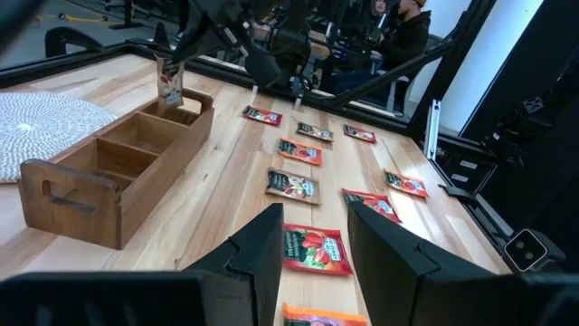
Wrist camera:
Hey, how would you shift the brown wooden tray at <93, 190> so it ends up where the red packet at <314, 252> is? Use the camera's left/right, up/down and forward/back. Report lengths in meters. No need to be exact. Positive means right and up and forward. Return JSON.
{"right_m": 0.17, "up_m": -0.07, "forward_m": 0.09}
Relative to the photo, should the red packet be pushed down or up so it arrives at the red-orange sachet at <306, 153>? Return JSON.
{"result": "up"}
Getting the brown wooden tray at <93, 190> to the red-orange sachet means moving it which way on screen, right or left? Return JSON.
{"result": "right"}
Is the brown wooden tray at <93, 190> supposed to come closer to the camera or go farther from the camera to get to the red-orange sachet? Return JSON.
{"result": "farther"}
